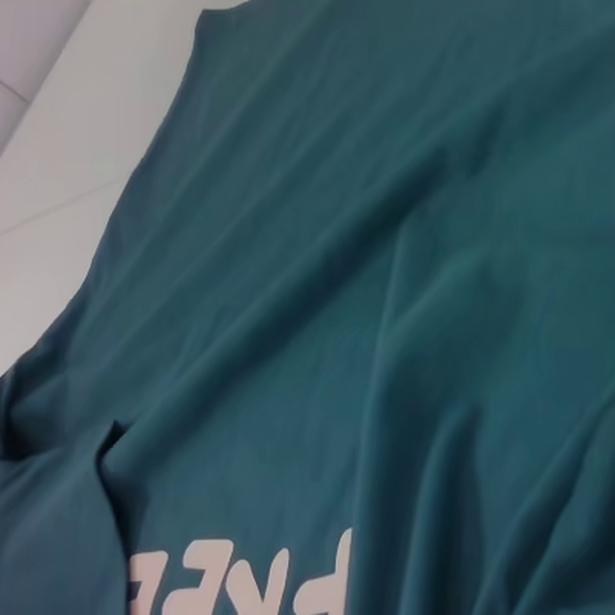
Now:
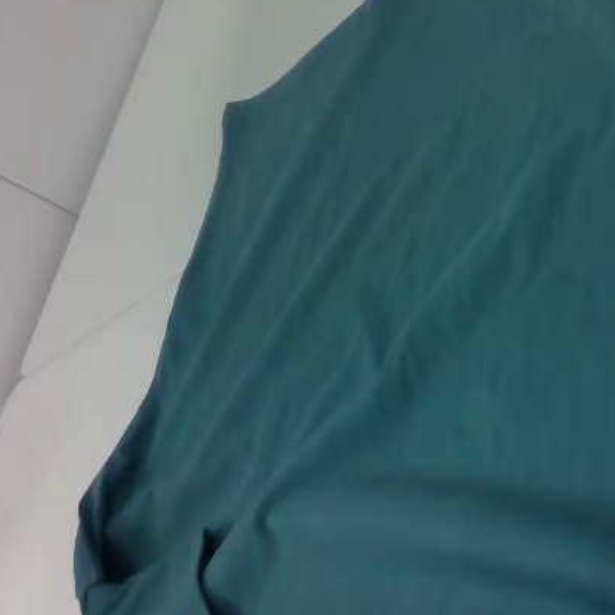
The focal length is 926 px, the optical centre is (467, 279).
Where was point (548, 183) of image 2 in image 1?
[518, 127]
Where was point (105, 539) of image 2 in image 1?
[9, 419]
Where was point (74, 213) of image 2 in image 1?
[26, 100]
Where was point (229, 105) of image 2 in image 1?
[205, 11]
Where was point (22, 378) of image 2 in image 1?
out of view
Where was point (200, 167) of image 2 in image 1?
[166, 71]
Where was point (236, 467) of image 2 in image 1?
[159, 364]
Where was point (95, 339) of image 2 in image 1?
[30, 227]
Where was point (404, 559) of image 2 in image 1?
[316, 466]
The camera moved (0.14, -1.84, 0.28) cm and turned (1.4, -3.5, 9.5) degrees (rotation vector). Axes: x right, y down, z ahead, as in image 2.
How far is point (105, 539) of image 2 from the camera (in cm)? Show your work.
Match in image 1: (9, 419)
Lens distortion: small
With the camera's turn undone = (9, 419) rotated by (-1.4, 3.5, -9.5) degrees = (105, 506)
Disparity in y = 506 − 539 = -33 px
Pixels from centre = 506 − 279 = 227 px
Depth = (focal length × move down − pixels from centre × move ahead) / disparity = (926 × (-1.84) − 227 × 0.28) / (-33) = (-1703.84 − 63.56) / (-33) = -1767.4 / (-33) = 53.6 cm
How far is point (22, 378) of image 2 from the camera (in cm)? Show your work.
Match in image 1: out of view, so can't triangulate
Depth ≈ 93.8 cm
